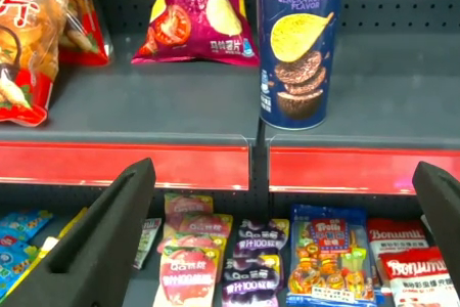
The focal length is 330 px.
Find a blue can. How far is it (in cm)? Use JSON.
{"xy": [296, 18], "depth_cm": 24.6}
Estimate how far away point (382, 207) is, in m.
0.740
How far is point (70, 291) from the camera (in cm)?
7.2
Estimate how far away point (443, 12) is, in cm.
48.9
